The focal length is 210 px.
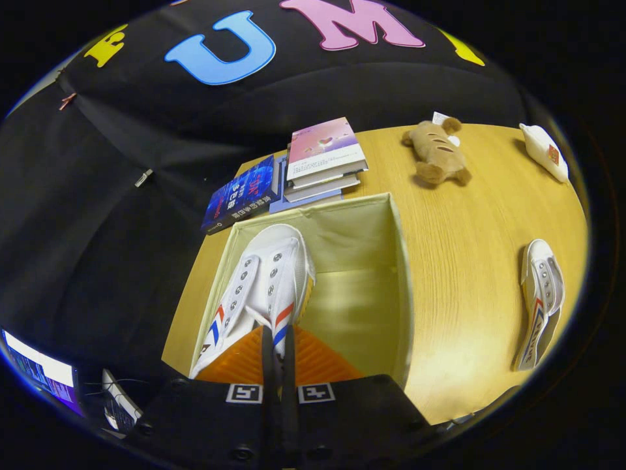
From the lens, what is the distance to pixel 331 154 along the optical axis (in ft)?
1.27

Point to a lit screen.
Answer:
(44,373)

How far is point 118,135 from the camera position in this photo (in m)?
0.54

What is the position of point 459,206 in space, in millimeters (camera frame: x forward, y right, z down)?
(328, 275, -62)

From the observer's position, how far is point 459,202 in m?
0.33

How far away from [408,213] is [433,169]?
0.11m

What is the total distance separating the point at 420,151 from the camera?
0.38m

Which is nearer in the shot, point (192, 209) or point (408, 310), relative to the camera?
point (408, 310)

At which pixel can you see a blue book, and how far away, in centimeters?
[240, 192], 51.5 centimeters

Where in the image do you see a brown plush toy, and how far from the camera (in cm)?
[437,153], 33.9 cm

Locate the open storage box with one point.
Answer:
[402, 262]

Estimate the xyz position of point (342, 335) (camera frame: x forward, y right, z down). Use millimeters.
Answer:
(281, 48, 167)

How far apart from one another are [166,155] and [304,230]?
0.87 meters

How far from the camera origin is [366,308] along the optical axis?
0.29 m

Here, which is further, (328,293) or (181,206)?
(181,206)

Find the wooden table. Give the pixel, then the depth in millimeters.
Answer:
(463,228), 303 millimeters

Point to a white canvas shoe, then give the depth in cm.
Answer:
(263, 286), 15.9 cm

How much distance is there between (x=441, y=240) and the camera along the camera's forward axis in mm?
311

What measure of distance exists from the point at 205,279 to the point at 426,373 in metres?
0.52

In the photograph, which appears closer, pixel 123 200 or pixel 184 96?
pixel 184 96

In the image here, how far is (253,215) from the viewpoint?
0.52 metres

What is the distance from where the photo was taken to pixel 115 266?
0.57 metres

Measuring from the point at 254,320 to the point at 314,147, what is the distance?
0.41 meters
